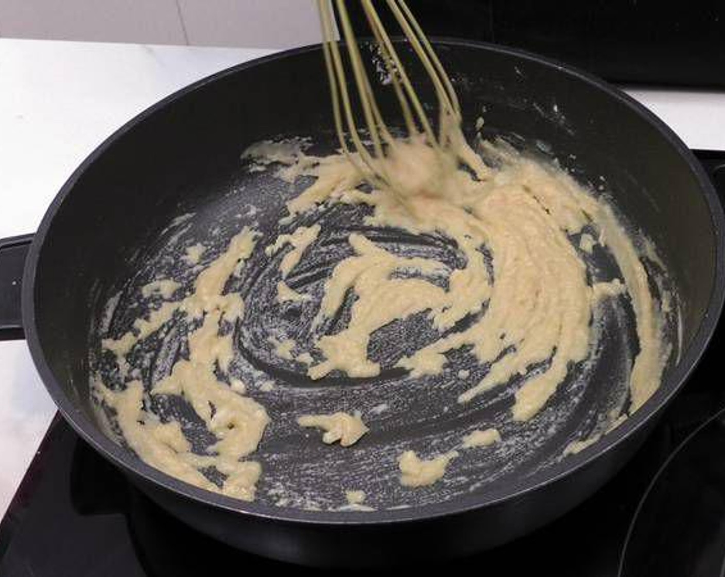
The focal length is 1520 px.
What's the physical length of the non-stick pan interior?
26.5 centimetres.
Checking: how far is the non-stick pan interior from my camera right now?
56.5 centimetres.
